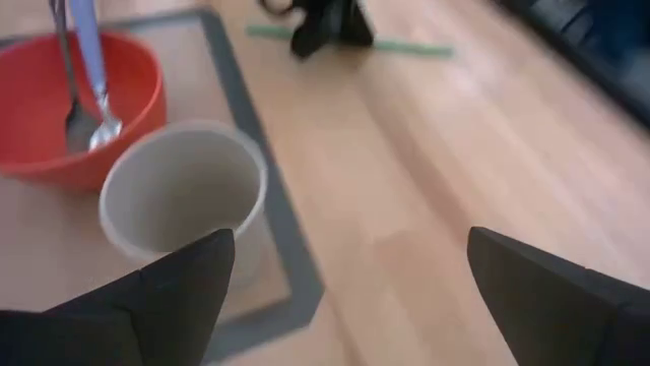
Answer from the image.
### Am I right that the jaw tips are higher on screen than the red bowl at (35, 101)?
No.

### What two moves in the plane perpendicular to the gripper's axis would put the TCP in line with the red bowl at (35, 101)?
Slide 0.264 metres to the left and 0.024 metres up.

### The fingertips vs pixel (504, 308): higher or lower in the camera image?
The fingertips are higher in the camera image.

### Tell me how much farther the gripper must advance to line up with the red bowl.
Still 0.197 metres.

